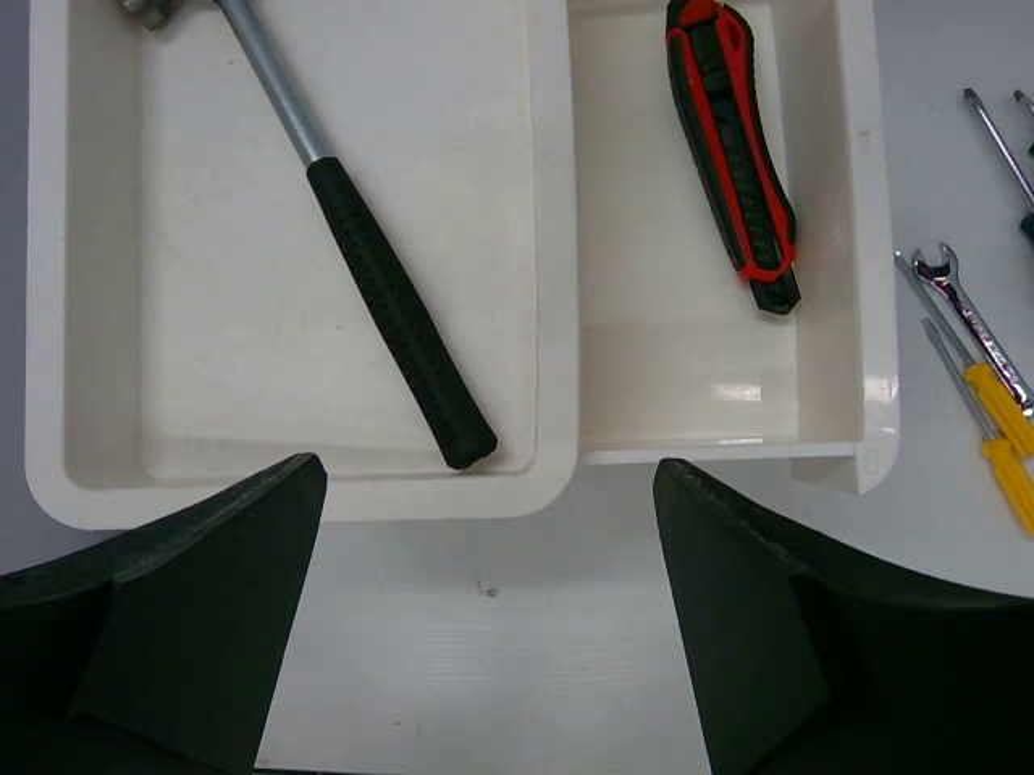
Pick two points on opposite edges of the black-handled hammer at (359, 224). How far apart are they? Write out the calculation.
Physical span ≈ 1.6 cm
Edge pixels: (336, 237), (374, 217)
Span in pixels = √((374 - 336)² + (237 - 217)²) = 43 px
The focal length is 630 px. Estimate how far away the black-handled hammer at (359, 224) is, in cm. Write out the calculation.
Distance = focal length × physical span / span in pixels = 630 × 1.6 / 43 = 23.4 cm
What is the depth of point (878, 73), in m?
0.244
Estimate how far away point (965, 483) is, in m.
0.430
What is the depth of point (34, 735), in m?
0.064
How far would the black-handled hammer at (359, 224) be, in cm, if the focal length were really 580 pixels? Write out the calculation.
Distance = focal length × physical span / span in pixels = 580 × 1.6 / 43 = 21.6 cm
